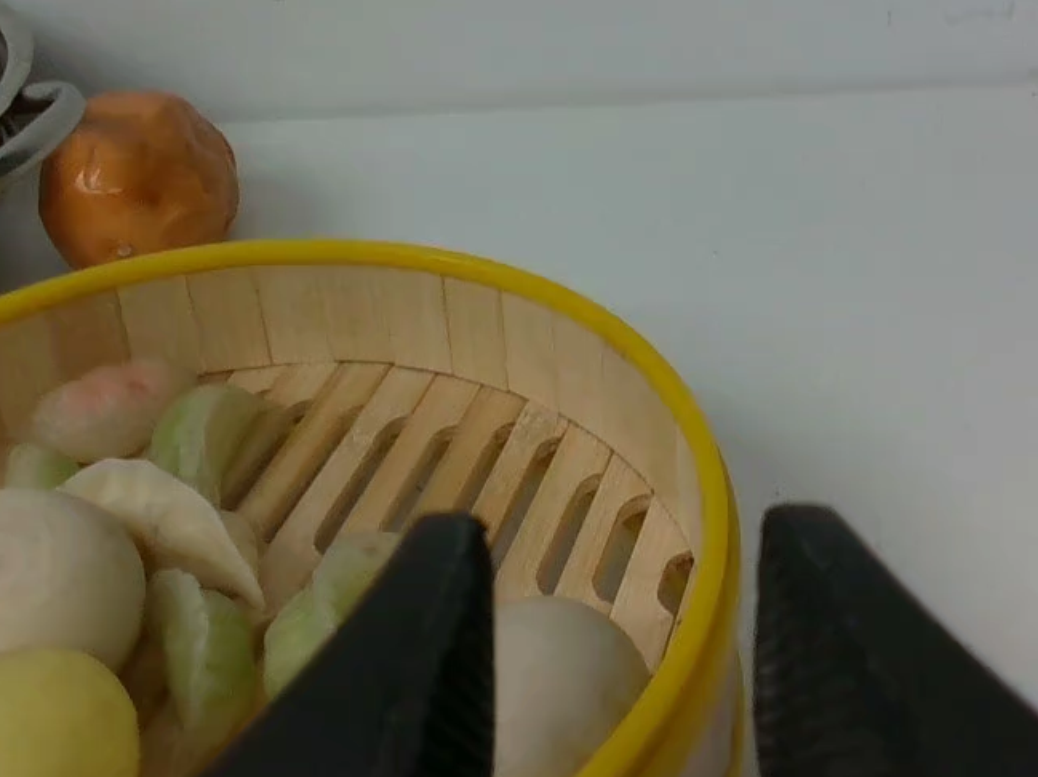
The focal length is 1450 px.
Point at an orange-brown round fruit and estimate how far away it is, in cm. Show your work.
Pixel: (141, 173)
Edges: (40, 190), (235, 153)
Span in the image = sqrt((235 - 40)**2 + (190 - 153)**2) = 198 px
Physical span ~ 6.3 cm
Distance from the camera = focal length * physical span / span in the image = 1450 * 6.3 / 198 = 46.1 cm
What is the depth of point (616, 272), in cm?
46.8
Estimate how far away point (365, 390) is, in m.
0.401
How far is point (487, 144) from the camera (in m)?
0.551
